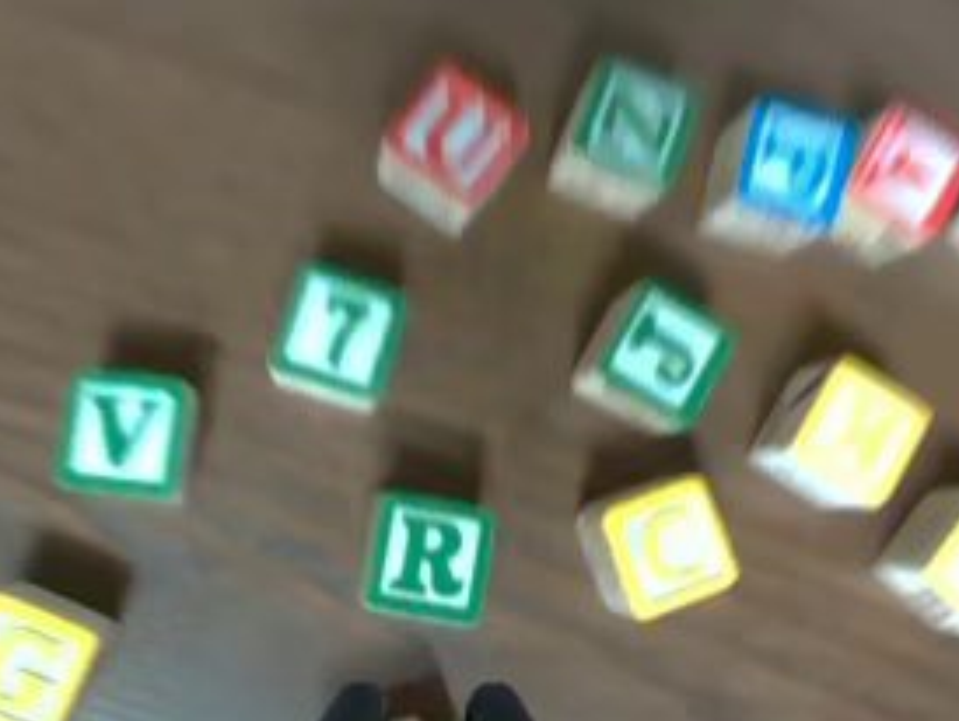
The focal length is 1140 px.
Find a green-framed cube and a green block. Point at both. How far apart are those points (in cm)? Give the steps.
Green-framed cube: pixel (341, 341), depth ≈ 29.6 cm
Green block: pixel (131, 414), depth ≈ 28.8 cm
Gap across the image ≈ 5.6 cm
Depth gap = 29.6 − 28.8 = 0.8 cm
Total distance = √(gap across the image² + depth gap²) = √(5.6² + 0.8²) = 5.7 cm
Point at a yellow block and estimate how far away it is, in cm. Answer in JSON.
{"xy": [29, 649], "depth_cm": 27.8}
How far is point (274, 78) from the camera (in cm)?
33.4
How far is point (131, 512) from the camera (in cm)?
31.4
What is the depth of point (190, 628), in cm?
31.2
